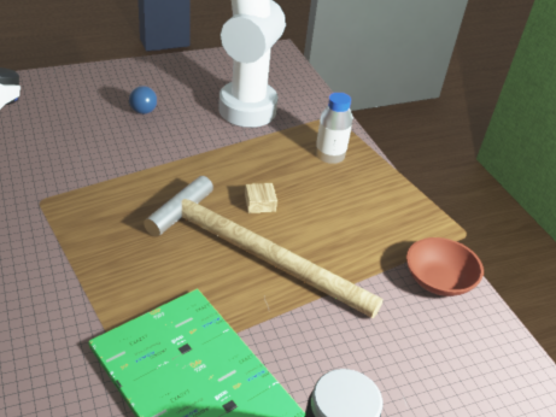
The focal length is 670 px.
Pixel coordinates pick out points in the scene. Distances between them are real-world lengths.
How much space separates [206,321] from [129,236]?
0.172 m

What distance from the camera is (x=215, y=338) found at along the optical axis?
0.721 m

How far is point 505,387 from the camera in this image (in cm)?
72.3

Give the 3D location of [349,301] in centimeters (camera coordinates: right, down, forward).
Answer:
(8.1, 10.7, 77.2)

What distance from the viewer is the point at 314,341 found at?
743 millimetres

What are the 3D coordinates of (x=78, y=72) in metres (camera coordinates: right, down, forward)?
(-0.332, -0.227, 1.117)

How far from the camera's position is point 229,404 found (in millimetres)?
661

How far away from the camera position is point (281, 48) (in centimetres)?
124.0

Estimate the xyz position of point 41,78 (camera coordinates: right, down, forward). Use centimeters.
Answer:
(-38.7, -21.3, 109.4)

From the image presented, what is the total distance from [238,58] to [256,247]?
0.309m

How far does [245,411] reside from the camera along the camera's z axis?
2.156ft

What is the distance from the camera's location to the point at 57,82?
3.575 feet

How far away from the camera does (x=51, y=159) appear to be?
939mm

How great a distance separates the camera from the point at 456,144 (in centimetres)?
236.4
